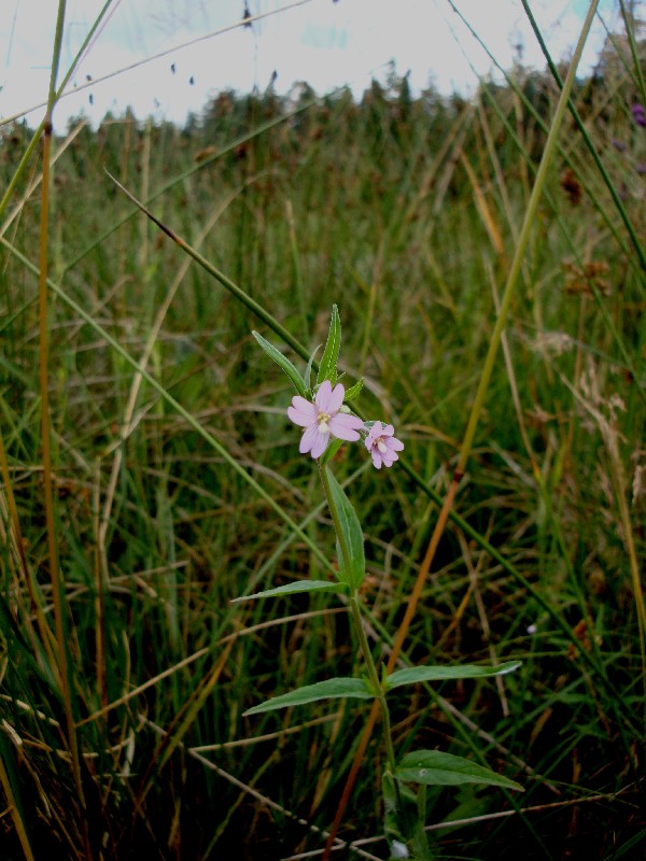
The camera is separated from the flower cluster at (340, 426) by 26 centimeters.
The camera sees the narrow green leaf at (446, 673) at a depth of 28 centimeters.
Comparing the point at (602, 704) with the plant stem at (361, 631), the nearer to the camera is the plant stem at (361, 631).
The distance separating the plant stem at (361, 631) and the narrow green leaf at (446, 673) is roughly 3 centimeters.
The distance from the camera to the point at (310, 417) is 26 centimeters.
